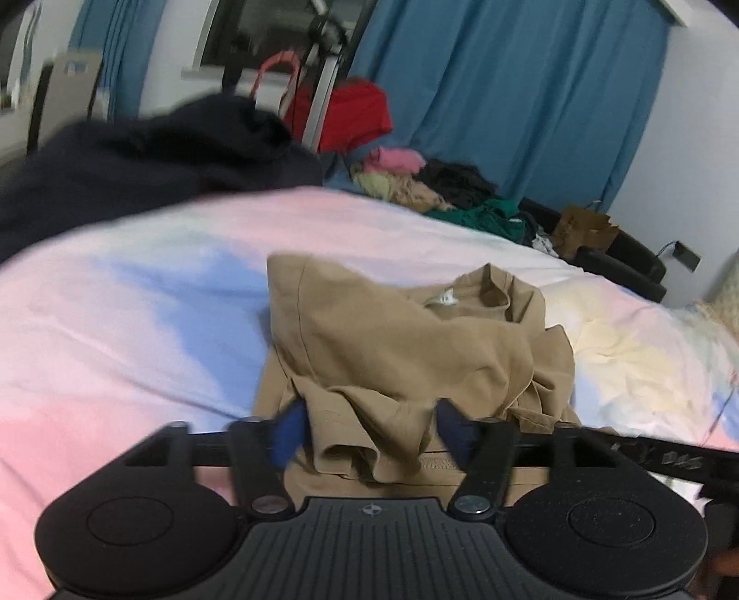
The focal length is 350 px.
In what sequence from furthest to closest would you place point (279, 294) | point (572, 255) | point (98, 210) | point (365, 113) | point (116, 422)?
1. point (572, 255)
2. point (365, 113)
3. point (98, 210)
4. point (279, 294)
5. point (116, 422)

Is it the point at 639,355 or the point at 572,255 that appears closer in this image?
the point at 639,355

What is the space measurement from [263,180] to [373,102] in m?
0.809

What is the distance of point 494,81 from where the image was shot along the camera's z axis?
1226 millimetres

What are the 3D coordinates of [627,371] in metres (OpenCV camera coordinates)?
(0.354, 0.071, 0.384)

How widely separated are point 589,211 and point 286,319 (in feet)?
5.751

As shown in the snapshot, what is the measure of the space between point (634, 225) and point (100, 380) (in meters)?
2.261

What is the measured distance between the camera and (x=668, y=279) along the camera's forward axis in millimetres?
1294

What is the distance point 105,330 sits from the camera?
170mm

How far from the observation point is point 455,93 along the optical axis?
126.1 centimetres

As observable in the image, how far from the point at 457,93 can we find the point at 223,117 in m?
1.335

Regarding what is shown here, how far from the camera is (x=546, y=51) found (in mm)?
1126

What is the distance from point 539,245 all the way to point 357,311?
1349mm

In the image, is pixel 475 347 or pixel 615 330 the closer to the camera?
pixel 475 347

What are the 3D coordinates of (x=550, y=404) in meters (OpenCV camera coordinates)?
(0.124, 0.058, 0.215)

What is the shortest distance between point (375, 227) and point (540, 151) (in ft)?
4.946

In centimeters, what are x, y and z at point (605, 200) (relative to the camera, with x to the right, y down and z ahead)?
(141.5, -73.3, 167.5)

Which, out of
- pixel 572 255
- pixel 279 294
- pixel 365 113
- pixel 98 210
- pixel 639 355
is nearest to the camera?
pixel 279 294

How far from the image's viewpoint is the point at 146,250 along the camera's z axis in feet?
0.806

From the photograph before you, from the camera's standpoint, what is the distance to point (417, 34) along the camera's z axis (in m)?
1.066

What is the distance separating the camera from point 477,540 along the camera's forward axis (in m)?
0.049

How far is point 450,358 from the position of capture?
0.191 m

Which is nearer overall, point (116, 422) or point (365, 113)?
point (116, 422)
